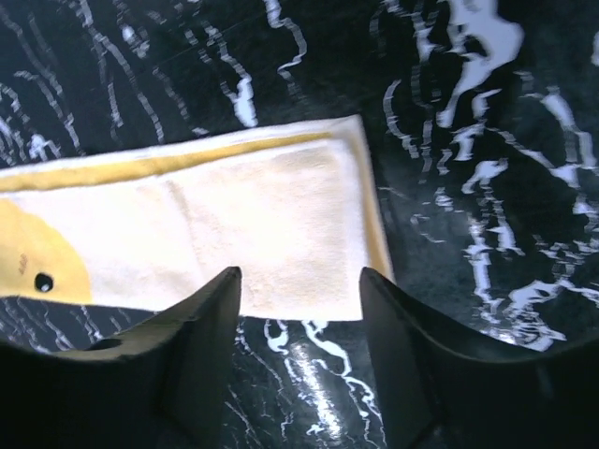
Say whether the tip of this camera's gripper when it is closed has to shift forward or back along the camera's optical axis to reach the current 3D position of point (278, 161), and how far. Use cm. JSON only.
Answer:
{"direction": "forward", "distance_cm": 7.0}

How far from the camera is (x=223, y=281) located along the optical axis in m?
0.126

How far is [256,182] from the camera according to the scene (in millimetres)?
231

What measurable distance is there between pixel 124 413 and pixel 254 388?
303 millimetres

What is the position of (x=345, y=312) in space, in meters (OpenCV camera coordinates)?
(0.028, 0.056, 0.245)

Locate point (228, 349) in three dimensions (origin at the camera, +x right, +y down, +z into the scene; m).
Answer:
(-0.026, 0.042, 0.126)

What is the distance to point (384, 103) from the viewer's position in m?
0.187

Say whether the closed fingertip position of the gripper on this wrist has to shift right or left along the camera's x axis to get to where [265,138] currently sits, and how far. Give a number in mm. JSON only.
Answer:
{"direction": "left", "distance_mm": 21}

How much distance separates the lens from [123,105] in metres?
0.243

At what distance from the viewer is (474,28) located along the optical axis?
0.160 m

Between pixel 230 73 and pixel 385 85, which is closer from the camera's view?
pixel 385 85

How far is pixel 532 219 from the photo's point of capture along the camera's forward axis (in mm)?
187

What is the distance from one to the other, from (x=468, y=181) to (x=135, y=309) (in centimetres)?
30.4

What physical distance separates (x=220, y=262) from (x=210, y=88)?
122 mm

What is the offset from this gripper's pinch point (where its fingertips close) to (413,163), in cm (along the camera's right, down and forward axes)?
(6.1, -5.4, 4.6)

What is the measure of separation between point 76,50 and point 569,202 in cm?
30.3

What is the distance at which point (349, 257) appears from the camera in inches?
8.90

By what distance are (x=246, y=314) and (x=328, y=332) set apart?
62 mm

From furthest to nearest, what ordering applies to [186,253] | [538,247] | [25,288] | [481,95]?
[25,288], [186,253], [538,247], [481,95]

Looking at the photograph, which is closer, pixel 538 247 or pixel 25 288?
pixel 538 247

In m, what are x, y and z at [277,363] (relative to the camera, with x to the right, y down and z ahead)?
(-0.022, 0.113, 0.307)

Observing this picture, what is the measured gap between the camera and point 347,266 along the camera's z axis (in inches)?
9.00

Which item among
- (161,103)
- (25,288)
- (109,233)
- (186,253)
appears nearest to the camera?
(161,103)

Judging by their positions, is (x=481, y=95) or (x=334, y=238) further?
(x=334, y=238)

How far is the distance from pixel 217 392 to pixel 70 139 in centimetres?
25.0

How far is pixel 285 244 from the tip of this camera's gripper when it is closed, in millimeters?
92

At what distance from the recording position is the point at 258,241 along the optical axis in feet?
0.826
